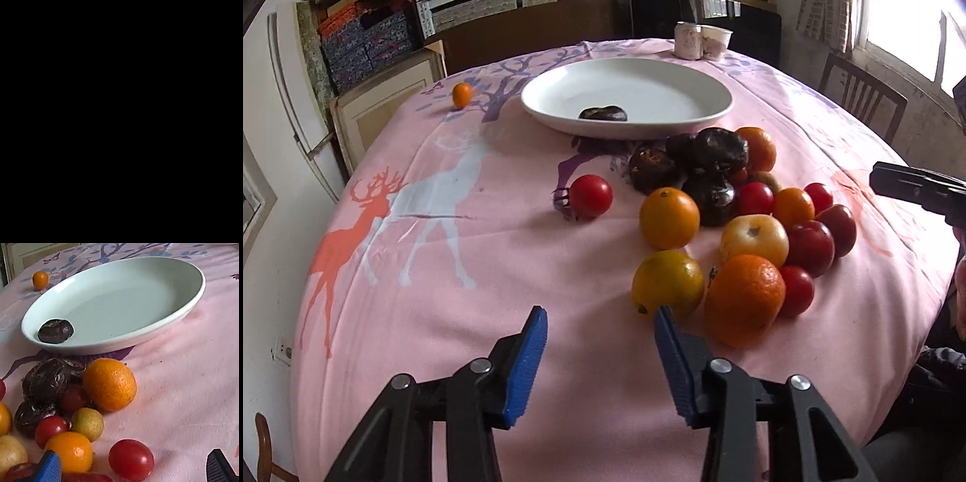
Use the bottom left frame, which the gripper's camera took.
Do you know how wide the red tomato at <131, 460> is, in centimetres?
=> 3.2 cm
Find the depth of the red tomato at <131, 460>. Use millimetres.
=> 168 mm
